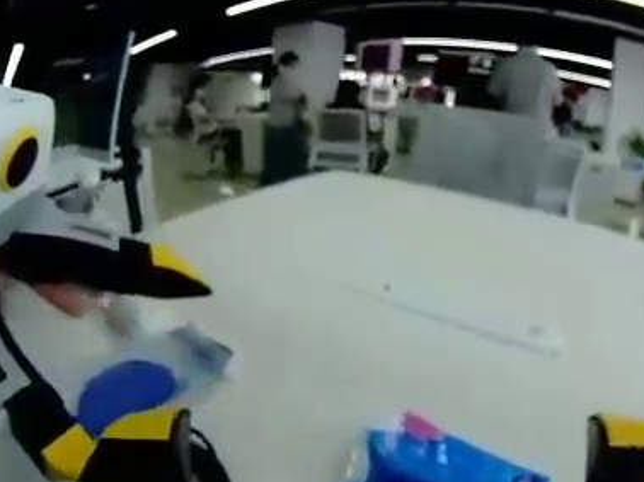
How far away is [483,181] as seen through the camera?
1.117 m

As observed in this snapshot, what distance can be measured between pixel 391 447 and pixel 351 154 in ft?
9.348

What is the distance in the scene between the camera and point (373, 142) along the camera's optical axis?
10.232 feet

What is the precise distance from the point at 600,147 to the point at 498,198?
4.574 m

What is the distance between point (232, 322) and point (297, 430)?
0.172 meters

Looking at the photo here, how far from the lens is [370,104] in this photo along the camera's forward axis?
11.062 ft

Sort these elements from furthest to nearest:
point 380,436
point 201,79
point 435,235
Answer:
point 201,79, point 435,235, point 380,436

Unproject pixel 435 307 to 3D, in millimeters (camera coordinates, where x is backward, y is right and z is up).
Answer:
(-424, 138, -82)

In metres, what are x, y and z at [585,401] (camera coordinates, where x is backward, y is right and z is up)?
(-0.251, 0.245, -0.154)

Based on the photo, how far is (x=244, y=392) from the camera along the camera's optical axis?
11.90 inches

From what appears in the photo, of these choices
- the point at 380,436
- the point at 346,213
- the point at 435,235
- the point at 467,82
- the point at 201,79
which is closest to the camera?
the point at 380,436

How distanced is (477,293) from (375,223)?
11.31 inches

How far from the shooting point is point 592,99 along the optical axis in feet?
12.703

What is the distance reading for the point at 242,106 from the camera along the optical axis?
15.919ft

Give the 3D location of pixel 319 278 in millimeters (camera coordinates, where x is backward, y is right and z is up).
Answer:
(-499, -4, -52)

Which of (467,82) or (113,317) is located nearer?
(113,317)

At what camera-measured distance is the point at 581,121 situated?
13.252ft

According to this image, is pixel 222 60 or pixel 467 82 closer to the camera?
pixel 467 82

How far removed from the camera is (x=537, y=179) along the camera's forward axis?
1.013 meters

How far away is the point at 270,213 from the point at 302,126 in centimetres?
315.0

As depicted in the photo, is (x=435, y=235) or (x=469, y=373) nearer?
(x=469, y=373)

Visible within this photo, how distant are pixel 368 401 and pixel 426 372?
0.224 feet

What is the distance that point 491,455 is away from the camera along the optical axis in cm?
21.4
